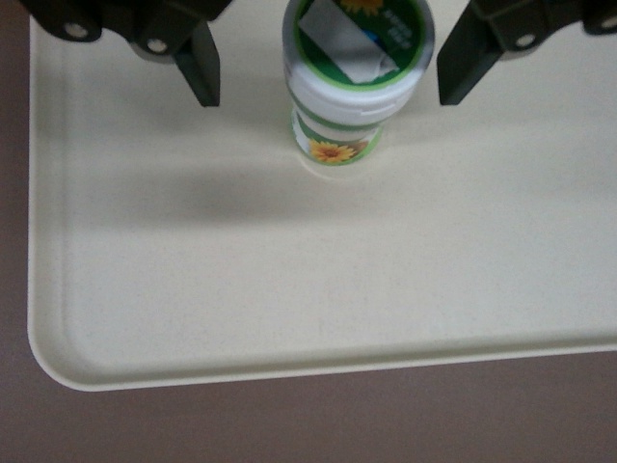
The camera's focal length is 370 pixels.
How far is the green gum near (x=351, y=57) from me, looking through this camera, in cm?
Around 12.7 centimetres.
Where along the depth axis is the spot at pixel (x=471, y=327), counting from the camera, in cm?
Around 20.3 centimetres.
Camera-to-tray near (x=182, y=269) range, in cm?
Roughly 20.3 centimetres from the viewpoint.
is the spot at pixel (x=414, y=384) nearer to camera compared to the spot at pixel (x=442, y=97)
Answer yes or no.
no
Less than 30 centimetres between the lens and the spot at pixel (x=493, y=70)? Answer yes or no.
yes
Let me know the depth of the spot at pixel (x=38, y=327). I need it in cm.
The depth is 19.3 centimetres.
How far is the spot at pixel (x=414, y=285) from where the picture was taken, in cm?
Roughly 20.5 centimetres.
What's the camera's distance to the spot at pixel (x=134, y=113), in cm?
It's roughly 21.1 centimetres from the lens.
